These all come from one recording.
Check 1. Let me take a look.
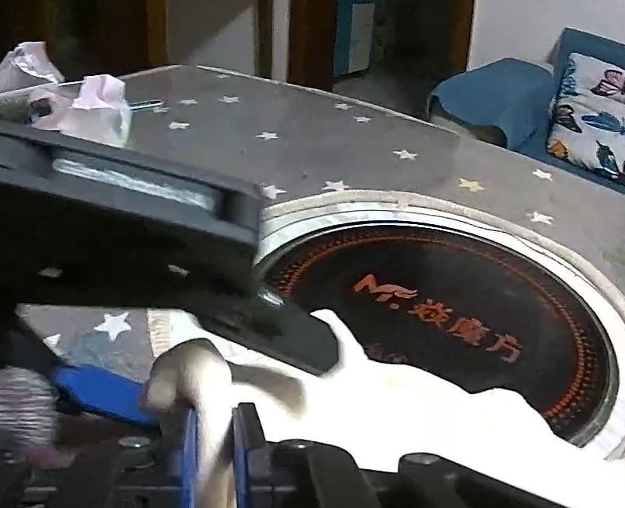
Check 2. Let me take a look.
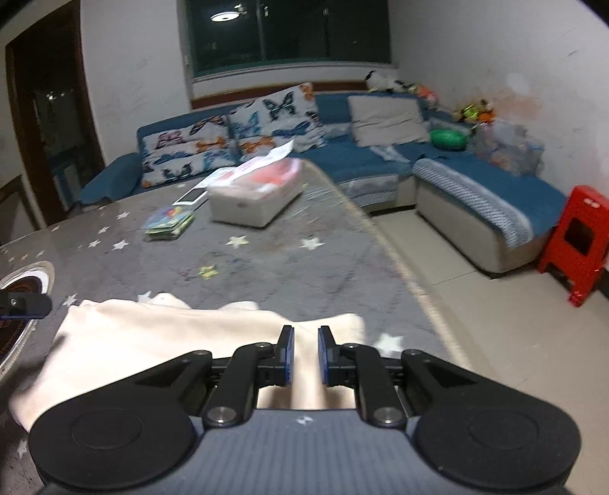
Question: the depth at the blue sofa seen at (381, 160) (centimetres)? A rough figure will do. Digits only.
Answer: 154

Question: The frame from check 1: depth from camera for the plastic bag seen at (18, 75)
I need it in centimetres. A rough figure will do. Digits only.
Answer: 52

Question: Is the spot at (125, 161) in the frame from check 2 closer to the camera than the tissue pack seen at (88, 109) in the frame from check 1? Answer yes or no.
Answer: No

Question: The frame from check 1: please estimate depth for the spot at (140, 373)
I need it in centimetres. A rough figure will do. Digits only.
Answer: 27

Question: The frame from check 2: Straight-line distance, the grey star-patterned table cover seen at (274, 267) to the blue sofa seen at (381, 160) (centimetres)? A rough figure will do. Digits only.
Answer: 148

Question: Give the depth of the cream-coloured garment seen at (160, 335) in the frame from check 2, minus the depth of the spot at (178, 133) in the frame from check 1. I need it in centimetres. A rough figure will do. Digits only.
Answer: -38

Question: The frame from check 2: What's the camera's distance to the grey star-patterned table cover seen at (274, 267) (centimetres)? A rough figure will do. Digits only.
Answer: 29

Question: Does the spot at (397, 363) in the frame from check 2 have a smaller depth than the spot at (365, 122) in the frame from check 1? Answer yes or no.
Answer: Yes

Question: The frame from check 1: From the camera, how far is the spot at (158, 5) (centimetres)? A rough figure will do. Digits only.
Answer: 202

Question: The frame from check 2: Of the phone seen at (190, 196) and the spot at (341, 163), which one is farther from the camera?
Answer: spot at (341, 163)

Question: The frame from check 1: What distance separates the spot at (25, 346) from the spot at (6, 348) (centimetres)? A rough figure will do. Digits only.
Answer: 3

